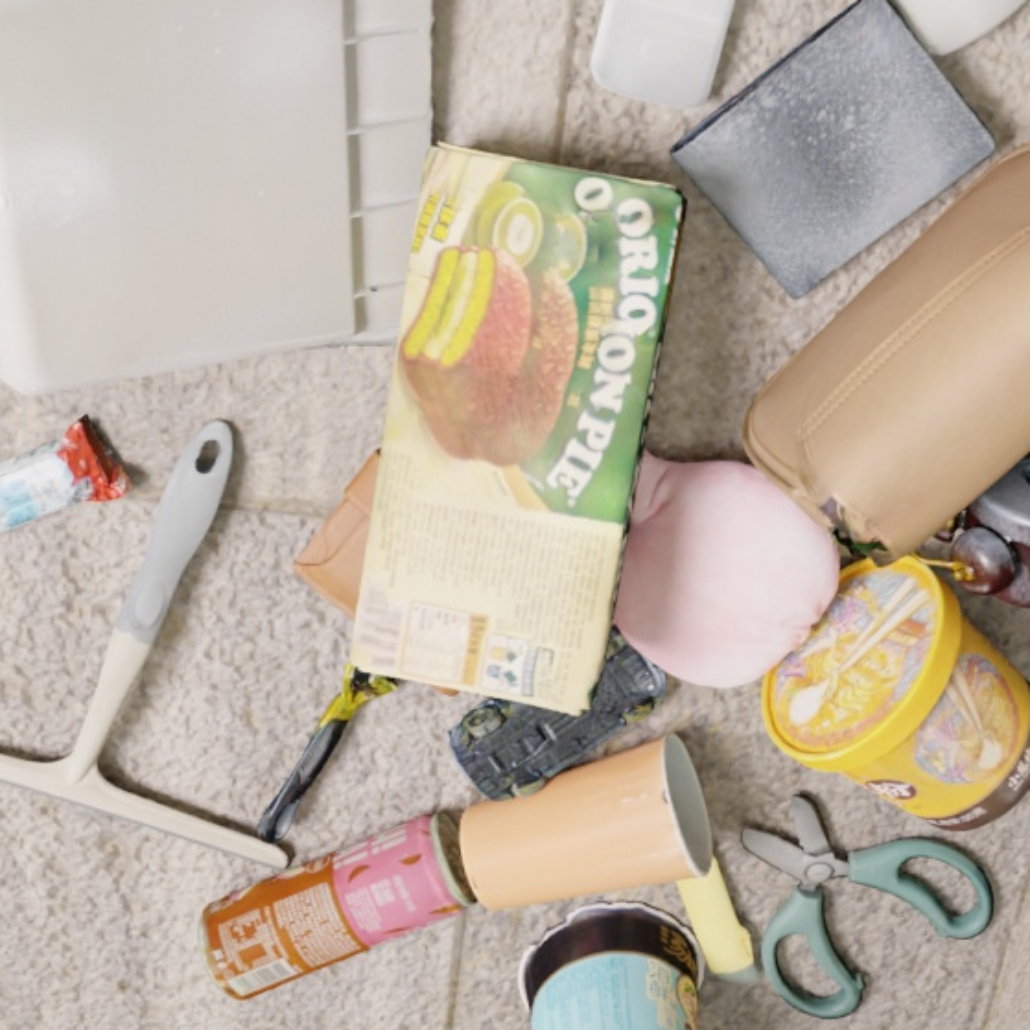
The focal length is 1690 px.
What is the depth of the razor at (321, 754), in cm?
89.6
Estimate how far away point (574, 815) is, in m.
0.874
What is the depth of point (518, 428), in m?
0.734
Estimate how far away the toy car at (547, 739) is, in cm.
89.9
